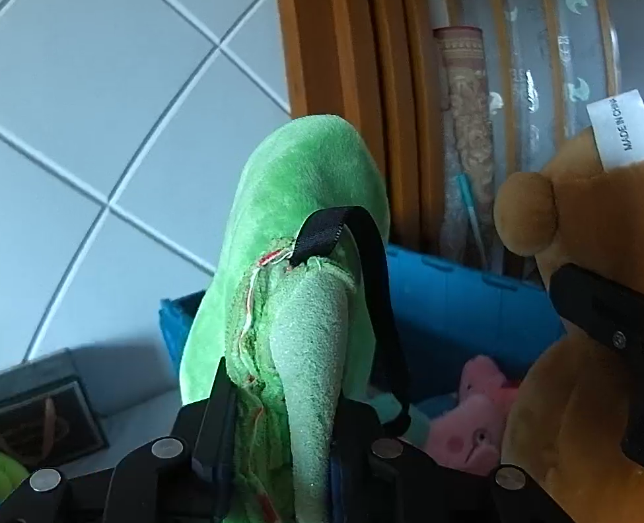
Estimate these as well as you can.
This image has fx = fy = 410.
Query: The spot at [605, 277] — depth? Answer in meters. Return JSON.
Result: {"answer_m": 0.102}
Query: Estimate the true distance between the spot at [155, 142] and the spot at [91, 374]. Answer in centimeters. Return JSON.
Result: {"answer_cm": 51.1}
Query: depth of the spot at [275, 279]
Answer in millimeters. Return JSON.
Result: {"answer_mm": 101}
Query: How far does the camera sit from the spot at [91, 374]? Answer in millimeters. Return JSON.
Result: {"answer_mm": 744}
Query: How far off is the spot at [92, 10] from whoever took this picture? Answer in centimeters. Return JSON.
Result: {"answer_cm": 58.8}
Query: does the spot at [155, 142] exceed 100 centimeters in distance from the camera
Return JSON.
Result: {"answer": false}
